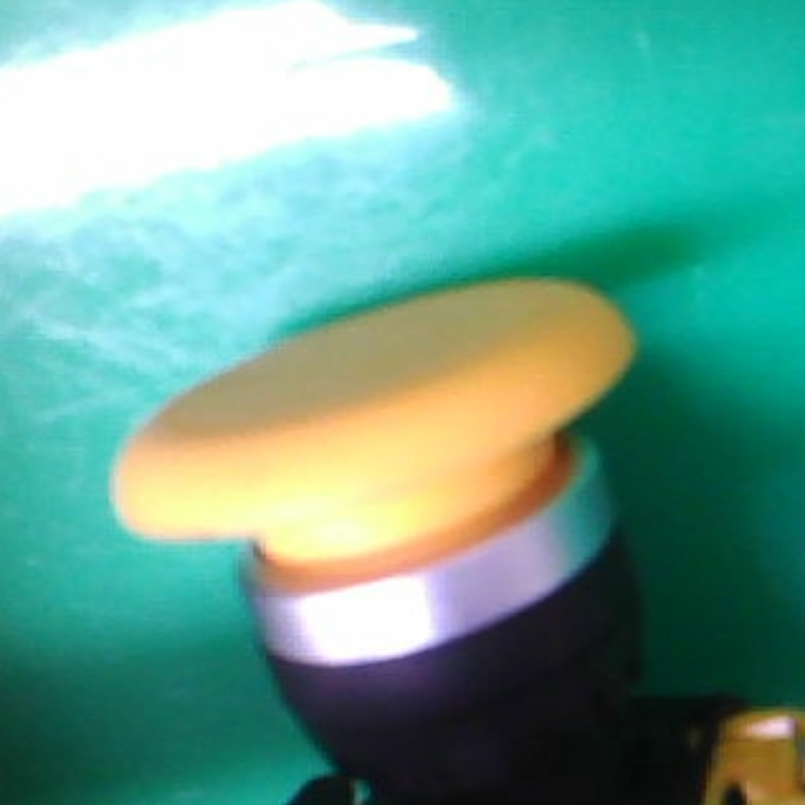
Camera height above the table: 111 millimetres
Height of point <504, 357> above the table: 23 millimetres
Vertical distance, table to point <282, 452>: 29 millimetres
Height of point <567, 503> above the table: 23 millimetres
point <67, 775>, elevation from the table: 0 millimetres
